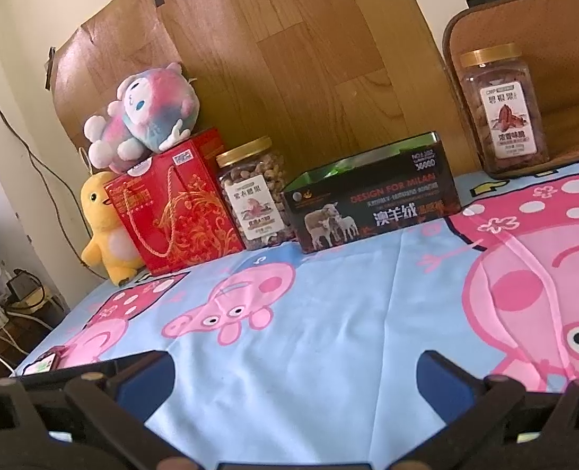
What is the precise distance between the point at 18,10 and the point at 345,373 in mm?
1052

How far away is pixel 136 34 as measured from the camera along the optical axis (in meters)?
0.646

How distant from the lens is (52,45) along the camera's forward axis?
70.4 centimetres

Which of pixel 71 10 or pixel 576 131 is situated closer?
pixel 576 131

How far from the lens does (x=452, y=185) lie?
16.23 inches

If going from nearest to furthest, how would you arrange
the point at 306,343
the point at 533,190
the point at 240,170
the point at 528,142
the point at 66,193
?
the point at 306,343
the point at 533,190
the point at 528,142
the point at 240,170
the point at 66,193

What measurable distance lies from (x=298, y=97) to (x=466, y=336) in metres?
0.497

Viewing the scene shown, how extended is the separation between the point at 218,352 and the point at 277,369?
0.267 feet

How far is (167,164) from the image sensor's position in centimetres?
58.8

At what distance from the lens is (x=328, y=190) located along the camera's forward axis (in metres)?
0.453

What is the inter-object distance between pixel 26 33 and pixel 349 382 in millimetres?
1005

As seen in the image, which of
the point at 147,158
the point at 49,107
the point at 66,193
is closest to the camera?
the point at 147,158

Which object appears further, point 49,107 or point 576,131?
point 49,107

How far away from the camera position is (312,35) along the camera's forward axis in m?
0.572

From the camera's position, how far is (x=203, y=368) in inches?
13.20

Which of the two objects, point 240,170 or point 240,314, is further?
point 240,170

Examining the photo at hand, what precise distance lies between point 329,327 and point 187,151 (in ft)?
1.220

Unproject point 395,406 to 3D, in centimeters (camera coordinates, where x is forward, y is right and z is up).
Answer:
(21.5, 6.3, -10.2)

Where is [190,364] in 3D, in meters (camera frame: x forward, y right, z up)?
(0.347, -0.093, -0.120)

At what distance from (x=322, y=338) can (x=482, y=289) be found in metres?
0.133

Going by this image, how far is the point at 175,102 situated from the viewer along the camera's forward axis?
0.586 meters

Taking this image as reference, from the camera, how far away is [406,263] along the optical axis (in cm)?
36.2

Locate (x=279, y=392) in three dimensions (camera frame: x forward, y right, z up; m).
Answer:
(0.269, -0.007, -0.113)
